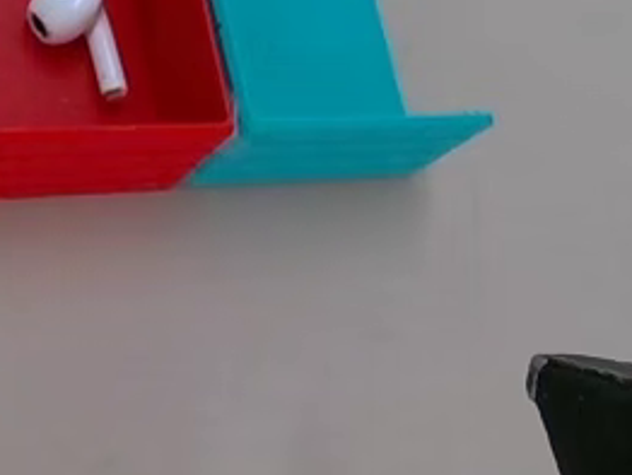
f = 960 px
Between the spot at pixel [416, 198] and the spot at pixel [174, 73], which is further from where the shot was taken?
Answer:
spot at pixel [416, 198]
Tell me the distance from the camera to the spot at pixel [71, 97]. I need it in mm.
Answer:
210
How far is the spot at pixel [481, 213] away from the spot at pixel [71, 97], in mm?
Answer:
115
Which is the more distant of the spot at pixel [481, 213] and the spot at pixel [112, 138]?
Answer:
spot at pixel [481, 213]
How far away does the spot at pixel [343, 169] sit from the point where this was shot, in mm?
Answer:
236
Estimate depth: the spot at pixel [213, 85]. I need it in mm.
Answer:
203
